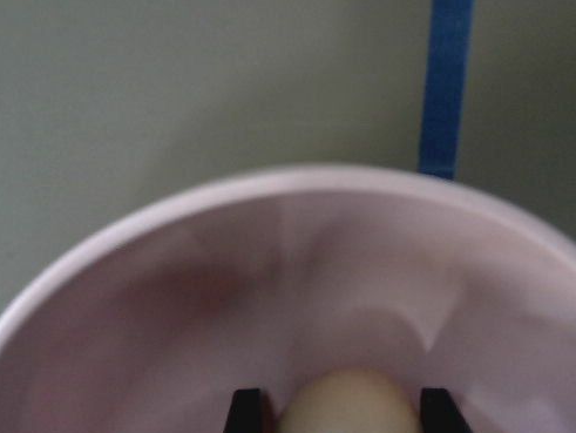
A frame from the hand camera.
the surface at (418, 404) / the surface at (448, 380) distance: 0.013 metres.
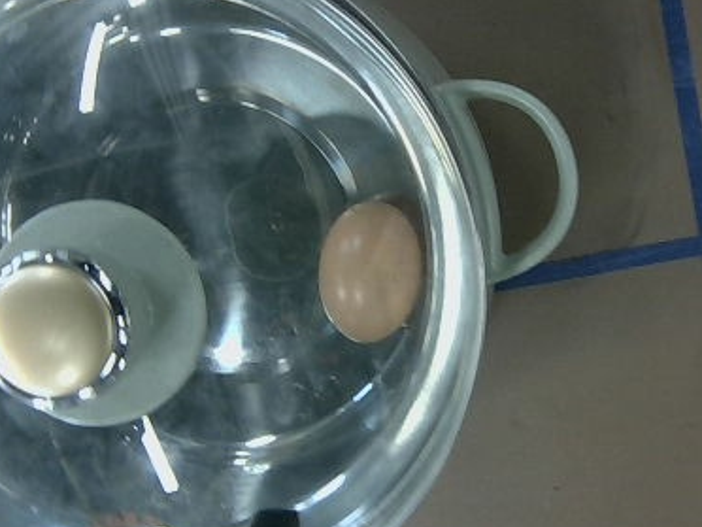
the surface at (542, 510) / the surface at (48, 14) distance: 0.316 metres.
